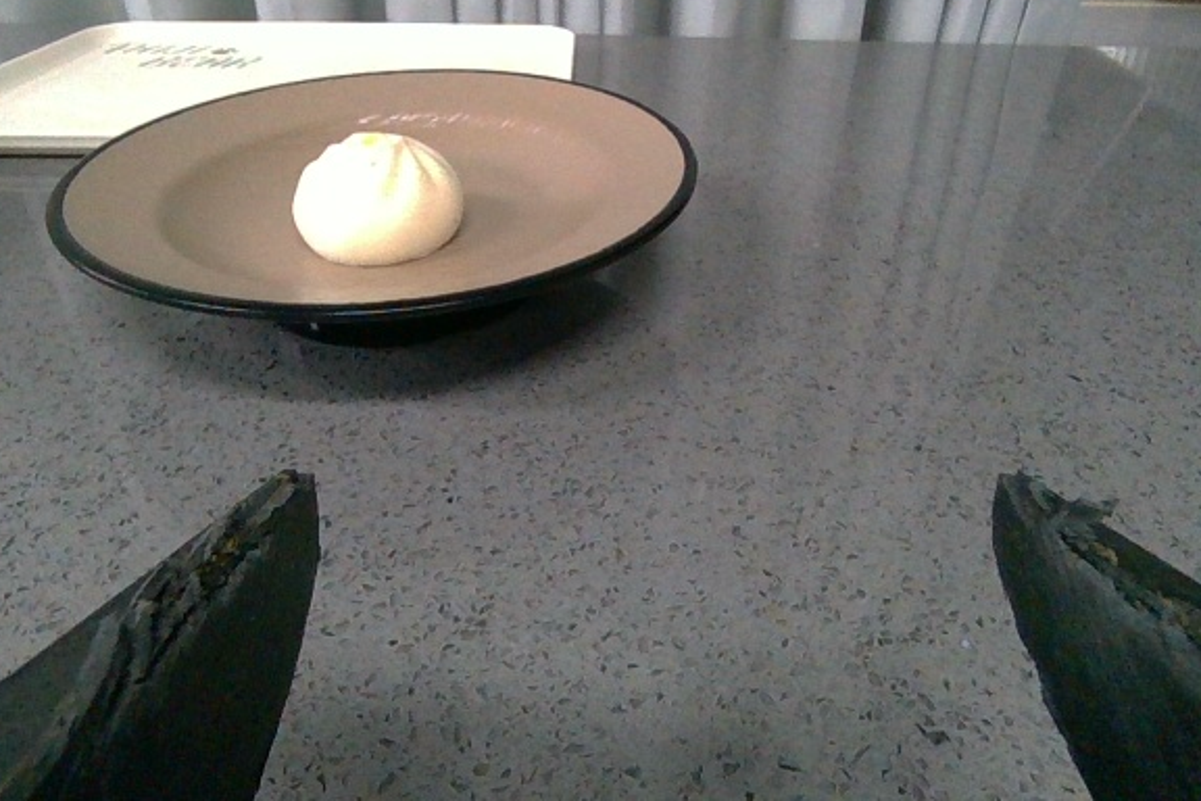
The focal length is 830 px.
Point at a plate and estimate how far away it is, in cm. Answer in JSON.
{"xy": [576, 174], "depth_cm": 34.0}
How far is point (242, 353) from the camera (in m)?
0.279
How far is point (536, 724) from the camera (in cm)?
16.6
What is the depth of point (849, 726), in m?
0.166
